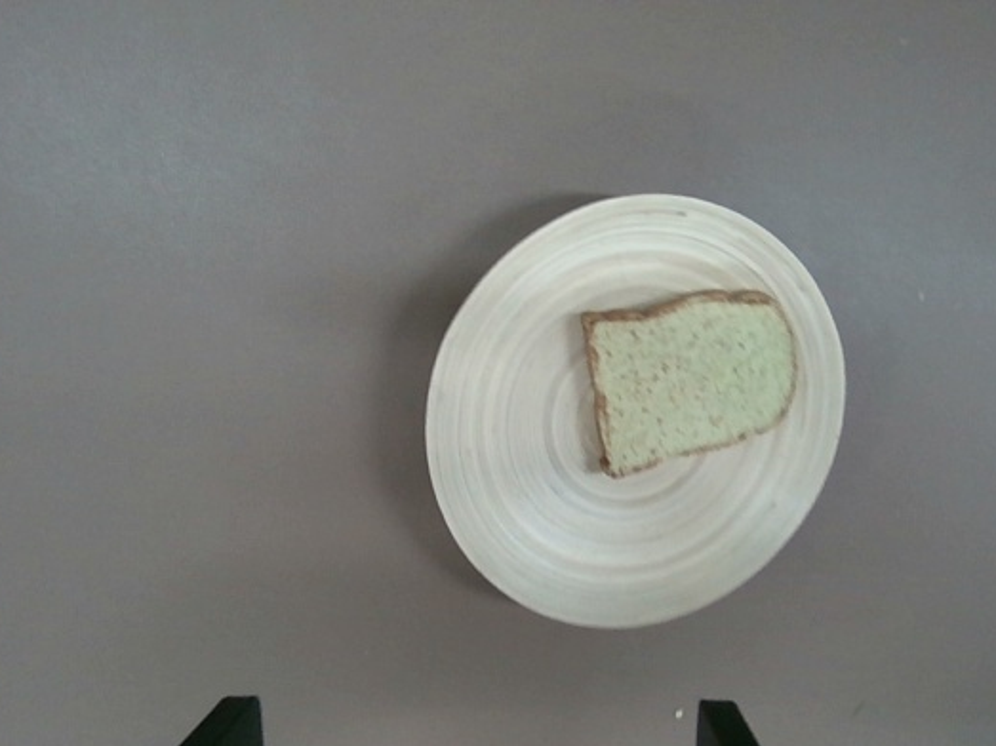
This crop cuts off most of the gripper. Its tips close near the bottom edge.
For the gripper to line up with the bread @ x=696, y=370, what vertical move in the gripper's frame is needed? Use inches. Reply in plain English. It's 3.8 inches up.
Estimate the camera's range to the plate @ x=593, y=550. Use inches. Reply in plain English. Roughly 21.5 inches from the viewpoint.
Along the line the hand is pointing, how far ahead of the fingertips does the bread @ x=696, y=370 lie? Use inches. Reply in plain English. I'd say 13.9 inches.
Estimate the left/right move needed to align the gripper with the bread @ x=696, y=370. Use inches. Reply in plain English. 5.0 inches to the right or so.
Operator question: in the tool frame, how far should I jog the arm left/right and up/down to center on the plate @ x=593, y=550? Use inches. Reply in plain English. Go 2.3 inches to the right and 1.4 inches down.
